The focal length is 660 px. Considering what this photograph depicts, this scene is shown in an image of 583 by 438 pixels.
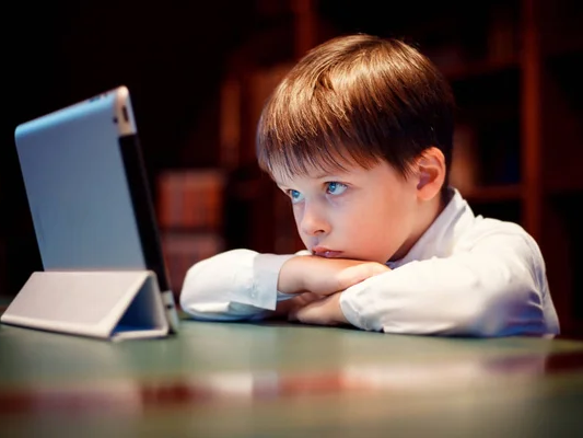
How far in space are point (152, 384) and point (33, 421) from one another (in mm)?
115

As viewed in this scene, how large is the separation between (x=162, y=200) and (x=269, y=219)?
31.3 inches

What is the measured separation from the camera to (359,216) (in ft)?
3.34

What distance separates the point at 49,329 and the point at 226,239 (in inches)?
128

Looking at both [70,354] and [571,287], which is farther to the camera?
[571,287]

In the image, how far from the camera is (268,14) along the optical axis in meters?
3.55

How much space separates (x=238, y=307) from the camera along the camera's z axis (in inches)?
42.6

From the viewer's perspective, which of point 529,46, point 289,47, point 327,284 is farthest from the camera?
point 289,47

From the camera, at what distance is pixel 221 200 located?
13.1ft

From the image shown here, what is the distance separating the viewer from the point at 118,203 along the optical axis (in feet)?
2.43

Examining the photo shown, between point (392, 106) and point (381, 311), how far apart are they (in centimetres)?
33

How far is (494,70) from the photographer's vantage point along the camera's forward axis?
103 inches

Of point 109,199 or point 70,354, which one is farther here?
point 109,199

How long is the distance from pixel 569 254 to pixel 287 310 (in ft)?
5.79

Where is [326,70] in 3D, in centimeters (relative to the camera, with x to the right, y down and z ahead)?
(6, -24, 107)

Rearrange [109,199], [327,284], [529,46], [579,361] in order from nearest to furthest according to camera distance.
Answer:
[579,361] → [109,199] → [327,284] → [529,46]

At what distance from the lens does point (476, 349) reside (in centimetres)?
68

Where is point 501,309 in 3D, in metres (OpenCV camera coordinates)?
(0.26, 0.11, 0.82)

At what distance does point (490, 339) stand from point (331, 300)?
0.27 m

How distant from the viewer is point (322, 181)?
3.31 feet

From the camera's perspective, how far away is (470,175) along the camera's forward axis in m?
2.83

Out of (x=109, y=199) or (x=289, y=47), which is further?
(x=289, y=47)

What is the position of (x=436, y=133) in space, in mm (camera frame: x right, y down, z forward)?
(242, -143, 1104)
